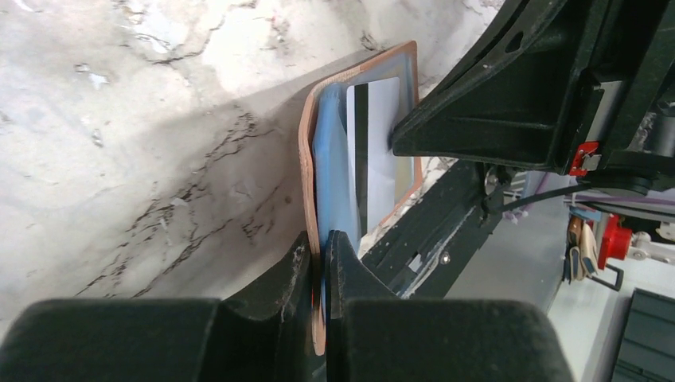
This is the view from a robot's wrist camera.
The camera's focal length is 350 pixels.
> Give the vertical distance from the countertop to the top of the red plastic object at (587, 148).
Its top is 10.9 centimeters up.
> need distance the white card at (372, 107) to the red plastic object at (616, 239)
My estimate is 135.3 centimeters.
